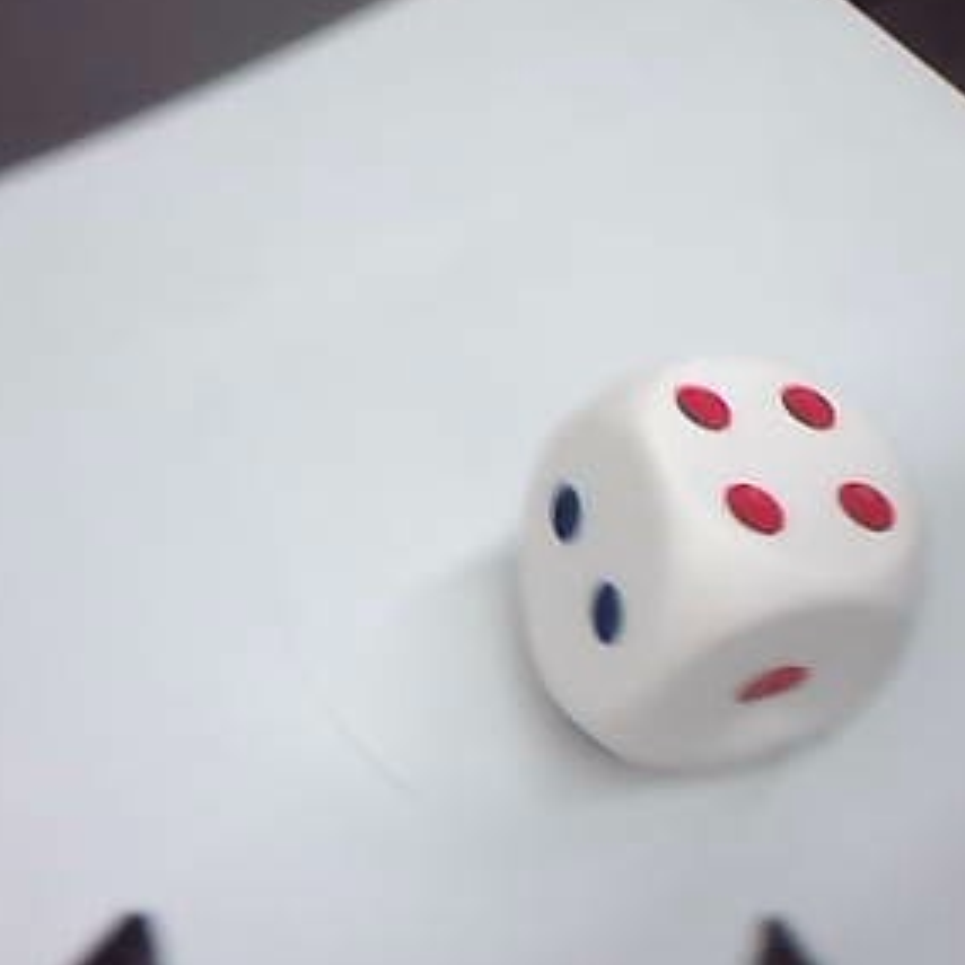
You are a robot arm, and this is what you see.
the dice width, estimated	0.10 meters
